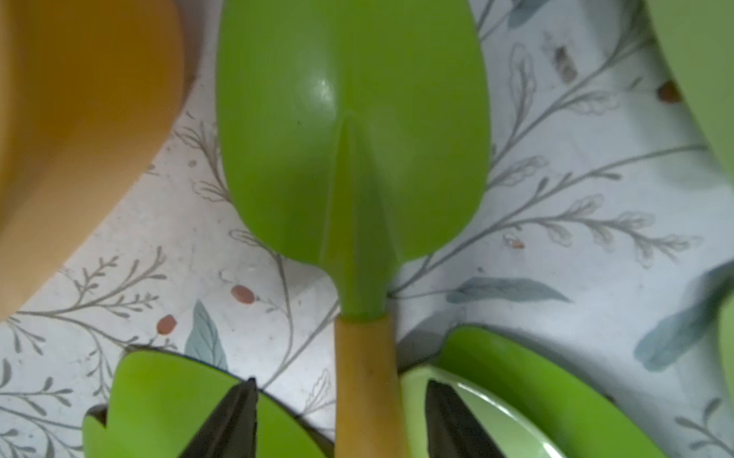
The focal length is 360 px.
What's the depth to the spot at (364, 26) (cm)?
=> 8.6 centimeters.
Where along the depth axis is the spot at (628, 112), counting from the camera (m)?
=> 0.099 meters.
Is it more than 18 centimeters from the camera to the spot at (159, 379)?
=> No.
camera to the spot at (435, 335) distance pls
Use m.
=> 0.120 meters.
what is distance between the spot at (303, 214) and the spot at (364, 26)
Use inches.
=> 1.9 inches.
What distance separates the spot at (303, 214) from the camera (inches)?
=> 3.9 inches.
